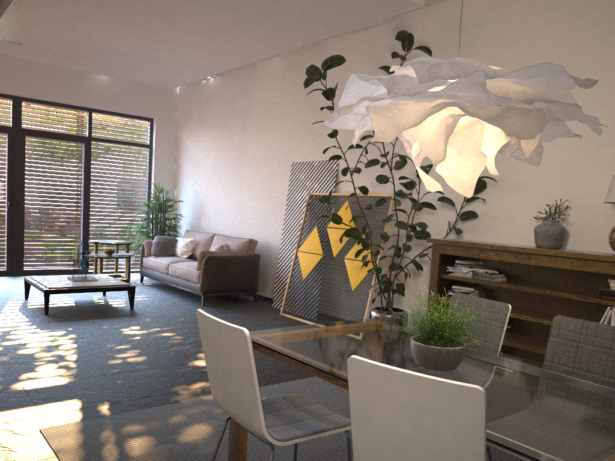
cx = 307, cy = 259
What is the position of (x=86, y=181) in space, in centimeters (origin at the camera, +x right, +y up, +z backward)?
(-388, 137, -933)

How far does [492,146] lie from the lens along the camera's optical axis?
6.98 feet

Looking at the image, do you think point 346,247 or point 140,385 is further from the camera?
point 346,247

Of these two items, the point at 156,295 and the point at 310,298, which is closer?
the point at 310,298

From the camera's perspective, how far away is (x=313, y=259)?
6.64 metres

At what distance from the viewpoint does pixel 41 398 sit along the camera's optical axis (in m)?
3.56

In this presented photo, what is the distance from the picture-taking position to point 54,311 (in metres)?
6.27

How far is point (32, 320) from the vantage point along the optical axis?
5725 mm

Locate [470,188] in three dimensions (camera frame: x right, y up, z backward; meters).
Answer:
(0.65, 0.28, -2.11)

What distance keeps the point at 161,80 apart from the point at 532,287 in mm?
7143

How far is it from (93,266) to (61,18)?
13.7ft

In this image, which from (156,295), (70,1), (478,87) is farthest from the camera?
(156,295)

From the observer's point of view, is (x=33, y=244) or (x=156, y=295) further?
(x=33, y=244)

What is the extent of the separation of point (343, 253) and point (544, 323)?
2837mm

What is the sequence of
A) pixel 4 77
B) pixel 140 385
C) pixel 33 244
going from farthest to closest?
1. pixel 33 244
2. pixel 4 77
3. pixel 140 385

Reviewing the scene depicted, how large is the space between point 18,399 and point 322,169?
175 inches

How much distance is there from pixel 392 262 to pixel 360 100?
3.56 meters

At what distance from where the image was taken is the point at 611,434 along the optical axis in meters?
1.66

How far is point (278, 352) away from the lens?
94.3 inches

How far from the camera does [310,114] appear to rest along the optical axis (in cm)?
705

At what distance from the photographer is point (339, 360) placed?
231 centimetres

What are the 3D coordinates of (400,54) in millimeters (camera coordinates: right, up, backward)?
(1023, 2251, -5825)

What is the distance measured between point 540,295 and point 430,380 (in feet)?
11.6
